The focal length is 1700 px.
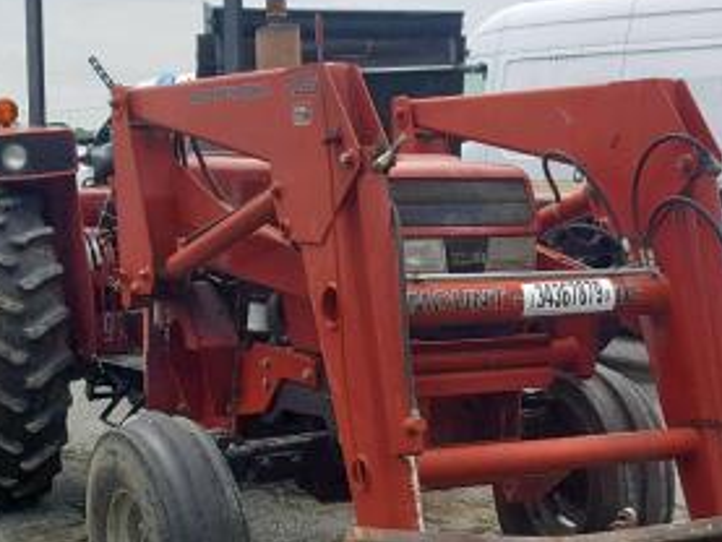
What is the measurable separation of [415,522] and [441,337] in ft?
3.34

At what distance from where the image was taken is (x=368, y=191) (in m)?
4.42

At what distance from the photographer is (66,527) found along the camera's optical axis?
678cm

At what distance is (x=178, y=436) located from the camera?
4838 millimetres

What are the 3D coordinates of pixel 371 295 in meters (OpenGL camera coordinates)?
(0.03, -0.06, -4.44)

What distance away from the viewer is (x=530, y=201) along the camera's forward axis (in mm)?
5490

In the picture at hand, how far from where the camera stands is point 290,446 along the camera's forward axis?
17.8 ft

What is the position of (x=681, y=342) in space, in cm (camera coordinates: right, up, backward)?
(92, -20, -485)

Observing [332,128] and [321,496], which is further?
[321,496]

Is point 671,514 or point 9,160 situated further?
point 9,160

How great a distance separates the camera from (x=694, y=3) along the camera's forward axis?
11.6 meters

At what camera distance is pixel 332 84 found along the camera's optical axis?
4.53m

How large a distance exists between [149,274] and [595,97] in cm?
164

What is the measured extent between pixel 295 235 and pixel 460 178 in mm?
791

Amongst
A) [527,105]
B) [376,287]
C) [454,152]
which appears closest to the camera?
[376,287]

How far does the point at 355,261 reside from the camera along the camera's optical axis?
176 inches

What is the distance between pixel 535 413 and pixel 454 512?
1483 millimetres

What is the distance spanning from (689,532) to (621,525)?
128 centimetres

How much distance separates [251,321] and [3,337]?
1.16 m

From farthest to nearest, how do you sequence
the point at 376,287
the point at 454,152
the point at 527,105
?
the point at 454,152
the point at 527,105
the point at 376,287

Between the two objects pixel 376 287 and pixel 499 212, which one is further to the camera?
pixel 499 212

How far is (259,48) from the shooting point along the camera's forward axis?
534 cm

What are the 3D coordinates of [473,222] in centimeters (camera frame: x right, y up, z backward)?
(35, 15, -534)
